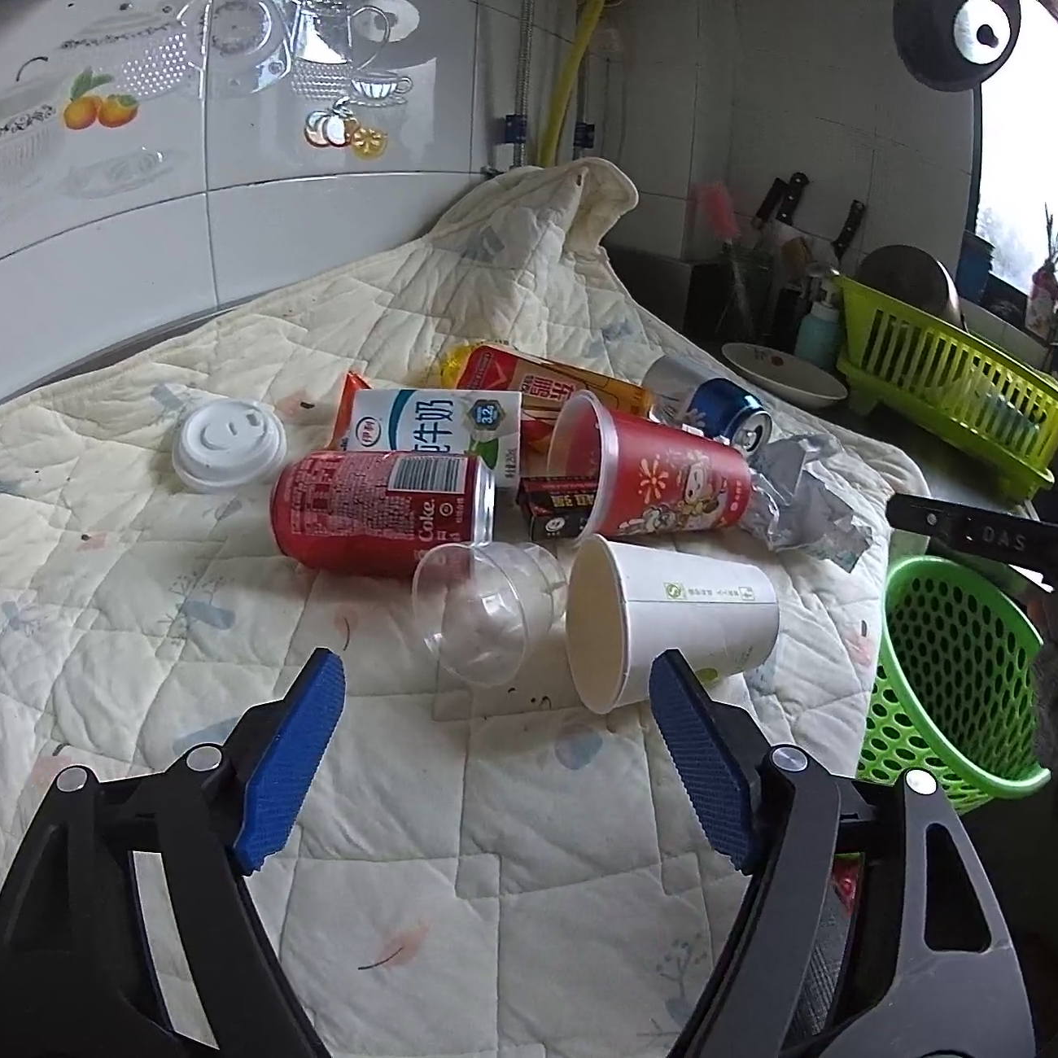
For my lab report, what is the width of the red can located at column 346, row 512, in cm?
Around 6.3 cm across.

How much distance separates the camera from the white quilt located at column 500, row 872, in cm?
Approximately 15.4 cm.

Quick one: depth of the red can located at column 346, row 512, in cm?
Depth: 23.4 cm.

